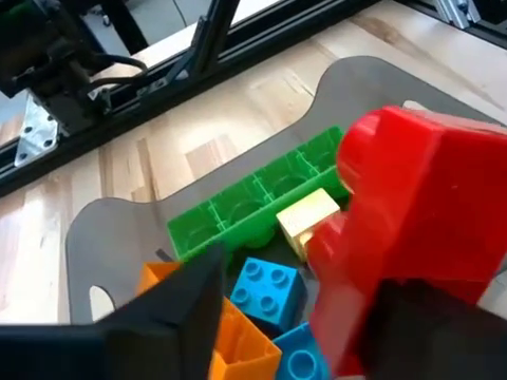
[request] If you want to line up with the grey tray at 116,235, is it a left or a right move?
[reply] Left, as far as I can tell.
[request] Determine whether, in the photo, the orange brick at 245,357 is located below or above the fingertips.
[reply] The orange brick at 245,357 appears below the fingertips in the photo.
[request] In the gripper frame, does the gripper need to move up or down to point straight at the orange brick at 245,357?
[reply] Shift down.
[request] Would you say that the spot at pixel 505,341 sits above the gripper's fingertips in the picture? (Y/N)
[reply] N.
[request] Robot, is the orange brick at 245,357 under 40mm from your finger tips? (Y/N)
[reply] N.
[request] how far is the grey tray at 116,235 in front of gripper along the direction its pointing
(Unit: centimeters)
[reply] 7.4cm ahead.
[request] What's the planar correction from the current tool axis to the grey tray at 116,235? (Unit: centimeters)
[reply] The gripper should go 8.5cm to the left and 3.2cm down.
